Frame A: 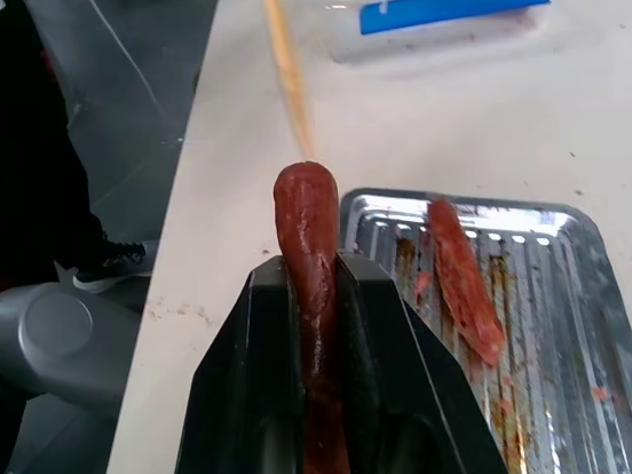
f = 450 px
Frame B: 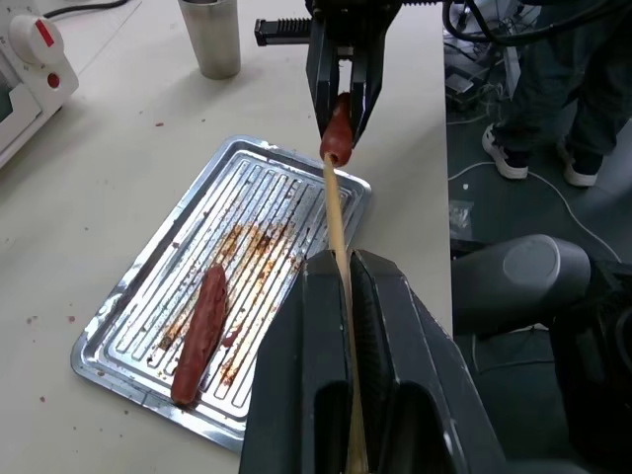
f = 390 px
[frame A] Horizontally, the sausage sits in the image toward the right.
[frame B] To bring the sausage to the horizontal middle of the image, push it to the right.
